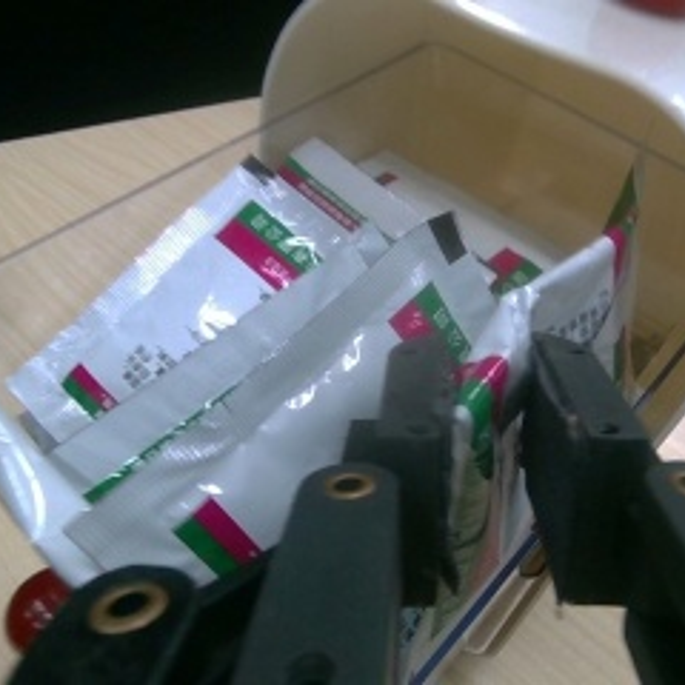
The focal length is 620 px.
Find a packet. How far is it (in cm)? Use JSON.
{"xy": [252, 235], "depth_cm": 15.3}
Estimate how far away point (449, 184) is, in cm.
20.6
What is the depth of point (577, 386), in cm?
8.4
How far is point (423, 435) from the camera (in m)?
0.075
